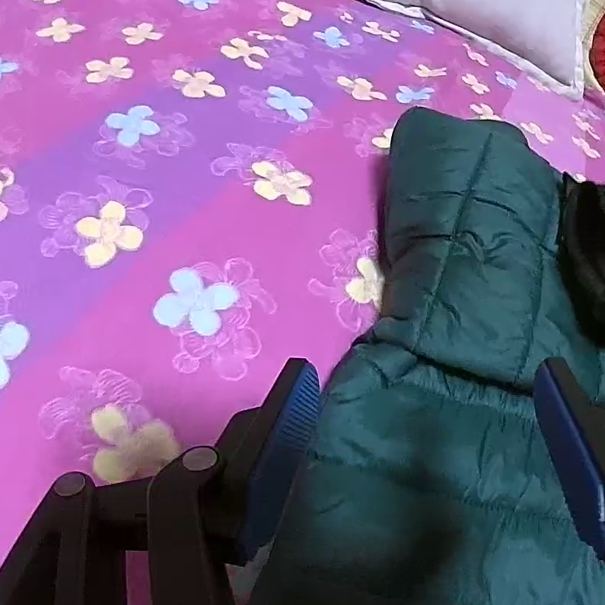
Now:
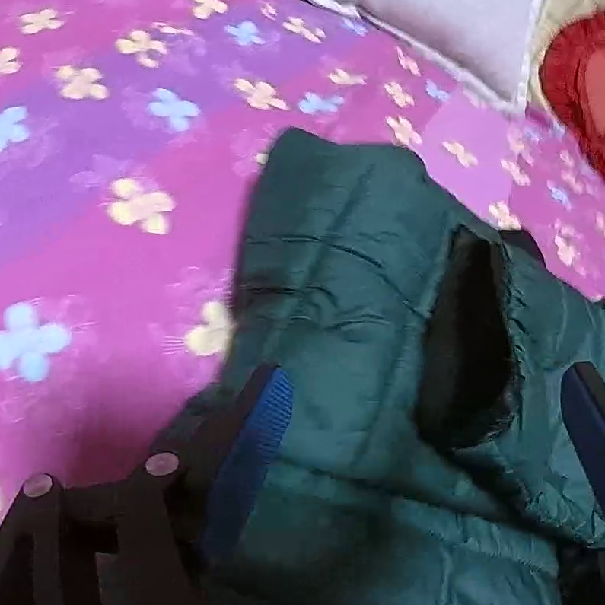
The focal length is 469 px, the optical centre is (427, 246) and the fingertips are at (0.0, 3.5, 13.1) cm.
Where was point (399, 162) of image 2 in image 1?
[506, 131]
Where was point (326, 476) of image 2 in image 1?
[491, 386]
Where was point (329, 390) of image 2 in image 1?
[488, 309]
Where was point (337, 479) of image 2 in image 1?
[500, 388]
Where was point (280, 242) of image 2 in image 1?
[425, 198]
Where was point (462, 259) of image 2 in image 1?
[573, 203]
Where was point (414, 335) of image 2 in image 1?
[549, 265]
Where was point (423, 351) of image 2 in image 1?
[560, 276]
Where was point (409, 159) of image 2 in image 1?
[512, 129]
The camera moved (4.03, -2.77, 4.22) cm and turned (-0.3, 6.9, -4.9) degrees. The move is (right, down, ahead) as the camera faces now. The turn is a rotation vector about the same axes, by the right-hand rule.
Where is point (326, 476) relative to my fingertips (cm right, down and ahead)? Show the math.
In image 1: (491, 386)
Lens distortion: too large to triangulate
Depth: about 17.2 cm
Right of the camera: about -4.2 cm
Down from the camera: about 9.4 cm
From the fingertips = (right, down, depth) - fingertips = (-4.2, 9.4, 17.2) - (0.0, 3.5, 13.1) = (-4.2, 5.9, 4.1) cm
Between the fingers? no
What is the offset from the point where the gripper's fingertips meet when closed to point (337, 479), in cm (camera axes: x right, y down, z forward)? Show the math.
In image 1: (500, 388)
Lens distortion: too large to triangulate
Depth: about 17.3 cm
Right of the camera: about -3.7 cm
Down from the camera: about 9.6 cm
From the fingertips = (right, down, depth) - fingertips = (-3.7, 9.6, 17.3) - (0.0, 3.5, 13.1) = (-3.7, 6.1, 4.2) cm
Between the fingers? no
